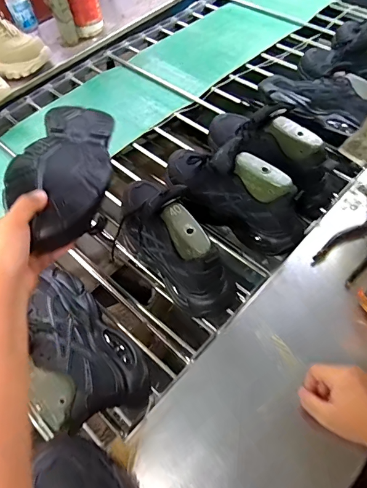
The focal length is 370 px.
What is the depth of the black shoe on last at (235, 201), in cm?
67.6
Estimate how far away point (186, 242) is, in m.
0.570
